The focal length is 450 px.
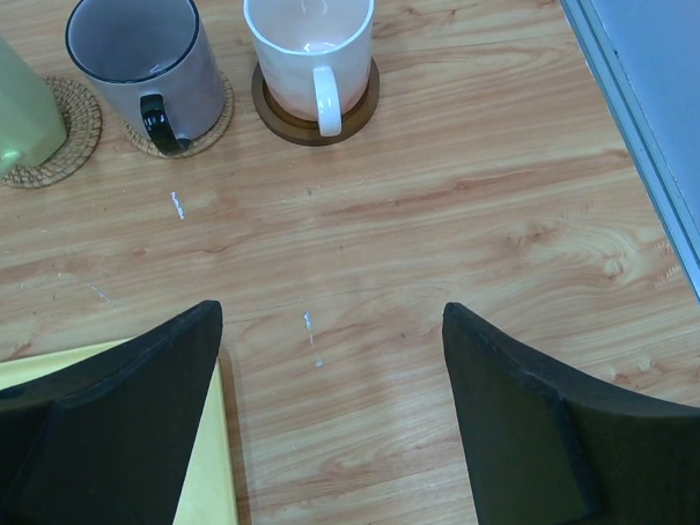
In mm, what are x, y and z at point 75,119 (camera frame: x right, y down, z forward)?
(-234, -122, 377)

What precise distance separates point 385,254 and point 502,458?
26.0 centimetres

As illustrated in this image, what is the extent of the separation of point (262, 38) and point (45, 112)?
17.9 cm

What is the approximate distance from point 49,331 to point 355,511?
25.9 centimetres

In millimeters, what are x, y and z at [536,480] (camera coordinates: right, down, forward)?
(32, 38, 78)

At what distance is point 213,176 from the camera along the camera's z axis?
369 mm

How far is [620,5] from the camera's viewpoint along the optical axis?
429mm

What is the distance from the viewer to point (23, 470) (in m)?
0.060

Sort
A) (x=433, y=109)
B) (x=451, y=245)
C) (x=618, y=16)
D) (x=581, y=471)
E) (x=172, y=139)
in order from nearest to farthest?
(x=581, y=471), (x=172, y=139), (x=451, y=245), (x=433, y=109), (x=618, y=16)

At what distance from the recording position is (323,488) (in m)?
0.307

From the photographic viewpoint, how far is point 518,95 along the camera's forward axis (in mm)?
388

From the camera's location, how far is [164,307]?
0.340 meters

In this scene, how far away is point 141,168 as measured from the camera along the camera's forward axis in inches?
14.61

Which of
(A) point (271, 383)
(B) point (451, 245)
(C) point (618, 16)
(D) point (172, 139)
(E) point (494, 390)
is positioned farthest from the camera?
(C) point (618, 16)

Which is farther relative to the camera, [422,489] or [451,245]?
[451,245]

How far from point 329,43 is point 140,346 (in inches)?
12.11

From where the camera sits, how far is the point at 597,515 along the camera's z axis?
64 millimetres

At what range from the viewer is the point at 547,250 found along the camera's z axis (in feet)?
1.151

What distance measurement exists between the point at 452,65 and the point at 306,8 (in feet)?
0.469

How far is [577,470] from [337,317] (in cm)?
27.7

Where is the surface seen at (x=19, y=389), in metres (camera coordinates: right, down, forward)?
(-0.059, 0.023, 0.079)

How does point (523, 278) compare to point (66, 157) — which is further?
point (66, 157)

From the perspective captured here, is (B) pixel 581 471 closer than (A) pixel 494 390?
Yes
